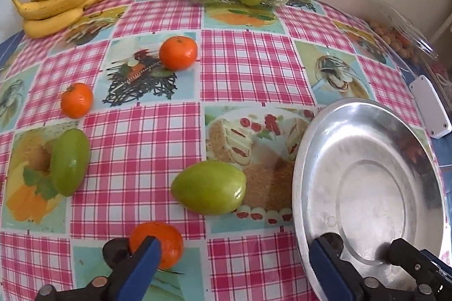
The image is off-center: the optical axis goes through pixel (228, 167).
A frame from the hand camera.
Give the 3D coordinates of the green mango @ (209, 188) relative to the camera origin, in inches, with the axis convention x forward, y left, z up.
(5.4, 0.6, -0.2)
